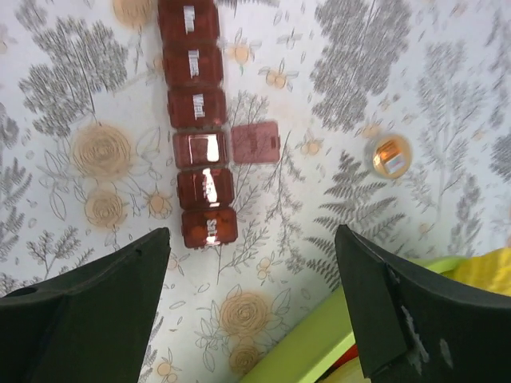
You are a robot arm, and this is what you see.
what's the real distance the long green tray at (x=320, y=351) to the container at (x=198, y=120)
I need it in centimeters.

They're about 17.6 cm apart.

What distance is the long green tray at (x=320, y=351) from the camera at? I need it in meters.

About 0.207 m.

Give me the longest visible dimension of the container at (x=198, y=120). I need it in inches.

1.5 in or so.

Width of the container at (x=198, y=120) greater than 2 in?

no

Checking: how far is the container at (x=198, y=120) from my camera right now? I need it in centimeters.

About 21.6 cm from the camera.

